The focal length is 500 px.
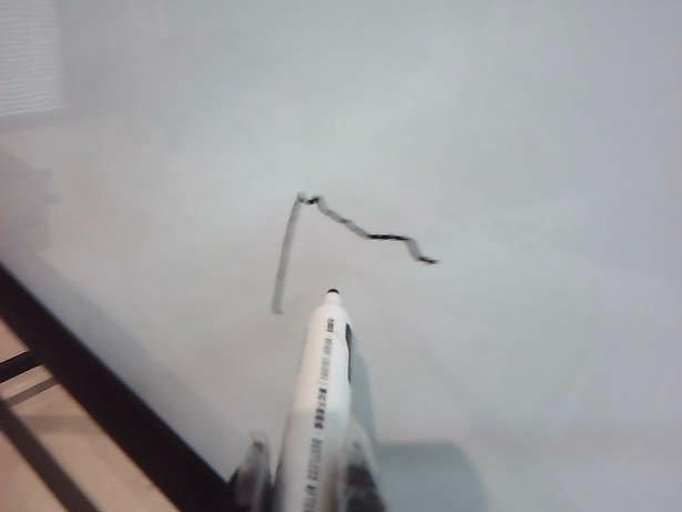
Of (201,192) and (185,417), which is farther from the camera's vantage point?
(185,417)

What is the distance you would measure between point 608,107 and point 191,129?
20.8 cm

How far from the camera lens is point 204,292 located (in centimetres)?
31.0

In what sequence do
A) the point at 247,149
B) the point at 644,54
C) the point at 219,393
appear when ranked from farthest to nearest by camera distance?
1. the point at 219,393
2. the point at 247,149
3. the point at 644,54

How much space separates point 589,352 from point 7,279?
1.951 ft

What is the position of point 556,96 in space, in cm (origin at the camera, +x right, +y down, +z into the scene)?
(6.4, -4.7, 14.8)

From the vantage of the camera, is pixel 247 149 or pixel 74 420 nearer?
pixel 247 149

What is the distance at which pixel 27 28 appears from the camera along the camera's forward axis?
16.71 inches

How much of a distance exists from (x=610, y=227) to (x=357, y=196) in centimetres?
9.5

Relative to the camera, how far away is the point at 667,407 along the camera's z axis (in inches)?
6.09

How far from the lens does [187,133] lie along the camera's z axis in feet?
0.916

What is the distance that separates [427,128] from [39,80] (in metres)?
0.394

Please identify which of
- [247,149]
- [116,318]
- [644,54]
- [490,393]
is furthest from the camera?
[116,318]

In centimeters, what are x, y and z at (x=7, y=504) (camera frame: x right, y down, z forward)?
(-56.4, 42.0, 85.7)

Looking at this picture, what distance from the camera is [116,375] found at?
45.4 centimetres

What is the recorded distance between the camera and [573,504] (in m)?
0.188

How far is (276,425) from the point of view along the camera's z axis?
0.304 m

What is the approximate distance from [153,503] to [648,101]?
404mm

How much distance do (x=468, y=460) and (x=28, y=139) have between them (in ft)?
1.510

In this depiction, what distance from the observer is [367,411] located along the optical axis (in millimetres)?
247

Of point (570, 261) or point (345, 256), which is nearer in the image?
point (570, 261)

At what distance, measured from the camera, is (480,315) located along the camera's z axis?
0.618 feet

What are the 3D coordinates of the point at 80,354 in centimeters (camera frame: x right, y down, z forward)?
(-24.8, 9.4, 48.8)
